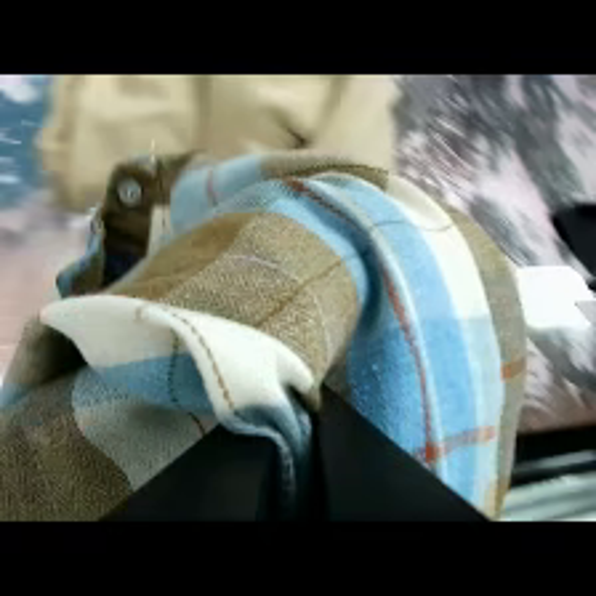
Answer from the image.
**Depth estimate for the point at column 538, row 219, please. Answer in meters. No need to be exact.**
around 0.82 meters

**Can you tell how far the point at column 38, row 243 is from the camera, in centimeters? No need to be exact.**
around 59 centimeters

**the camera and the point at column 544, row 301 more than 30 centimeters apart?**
yes

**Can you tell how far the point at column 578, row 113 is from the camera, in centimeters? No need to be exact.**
around 92 centimeters

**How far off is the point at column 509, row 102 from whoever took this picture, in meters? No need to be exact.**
around 0.88 meters

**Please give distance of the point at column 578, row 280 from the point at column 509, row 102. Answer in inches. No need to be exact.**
around 10 inches

